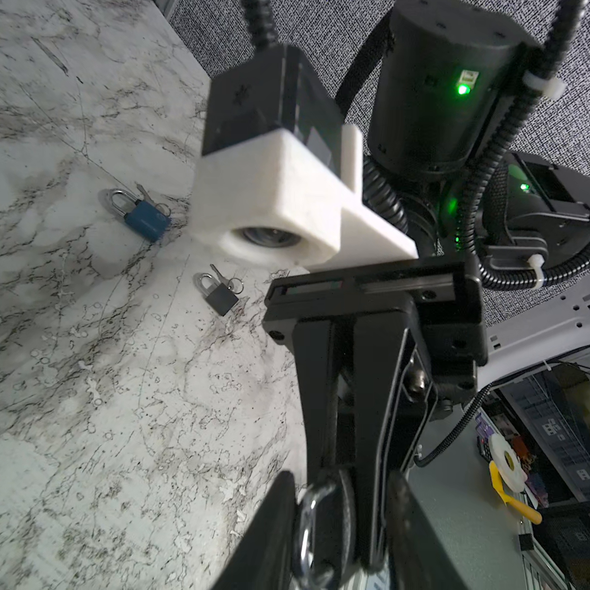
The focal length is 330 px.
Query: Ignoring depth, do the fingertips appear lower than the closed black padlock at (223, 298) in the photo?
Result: Yes.
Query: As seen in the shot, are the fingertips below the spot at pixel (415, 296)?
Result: Yes.
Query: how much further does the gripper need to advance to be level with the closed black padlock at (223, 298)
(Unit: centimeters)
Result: About 30 cm along the axis.
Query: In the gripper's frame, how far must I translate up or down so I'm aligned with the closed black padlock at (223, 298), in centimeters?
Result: You'd move 9 cm down.
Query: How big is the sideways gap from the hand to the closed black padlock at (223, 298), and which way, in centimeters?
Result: Estimate: 13 cm left.
